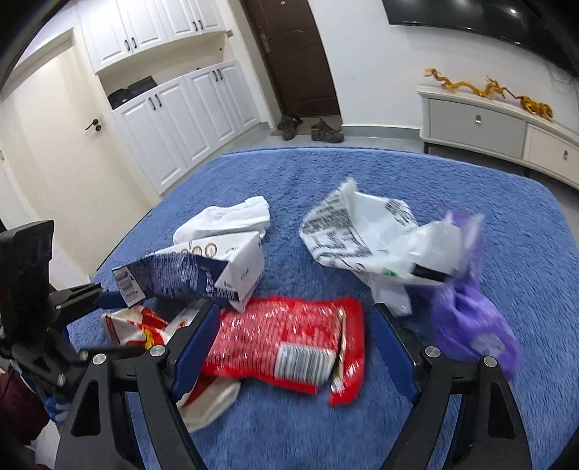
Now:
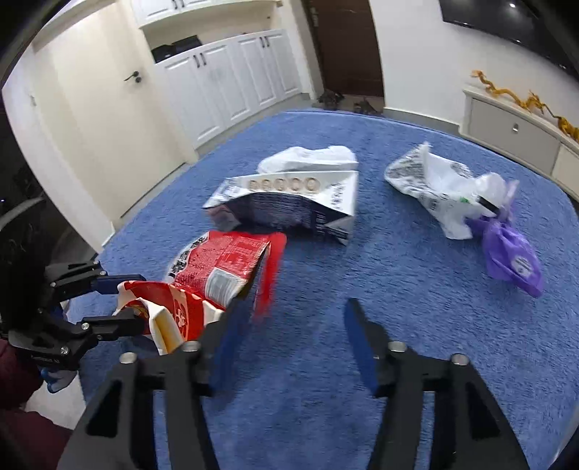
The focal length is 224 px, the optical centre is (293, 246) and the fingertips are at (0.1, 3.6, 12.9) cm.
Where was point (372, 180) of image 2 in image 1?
[289, 238]
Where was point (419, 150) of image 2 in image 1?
[340, 192]
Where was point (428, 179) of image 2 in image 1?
[357, 228]
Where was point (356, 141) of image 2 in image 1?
[282, 184]
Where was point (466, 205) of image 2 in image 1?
[395, 278]
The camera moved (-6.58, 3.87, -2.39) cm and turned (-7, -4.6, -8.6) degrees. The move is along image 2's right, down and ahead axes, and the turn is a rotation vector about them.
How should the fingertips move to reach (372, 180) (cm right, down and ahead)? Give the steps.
Same point in image 1: (289, 238)
Lens distortion: too large to triangulate
Depth by eye ~ 21.4 cm
Right of the camera ~ 8.1 cm
Down from the camera ~ -6.9 cm
Offset = (right, down, depth) - fingertips = (8.1, -6.9, 21.4) - (0.1, 3.6, 12.9) = (8.0, -10.5, 8.5) cm
Would the fingertips close on that exact spot? no
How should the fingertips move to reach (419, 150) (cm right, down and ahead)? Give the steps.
Same point in image 1: (340, 192)
Lens distortion: too large to triangulate
Depth by eye ~ 17.3 cm
Right of the camera ~ 11.9 cm
Down from the camera ~ -9.1 cm
Offset = (right, down, depth) - fingertips = (11.9, -9.1, 17.3) - (0.1, 3.6, 12.9) = (11.8, -12.7, 4.4) cm
Would the fingertips close on that exact spot? no
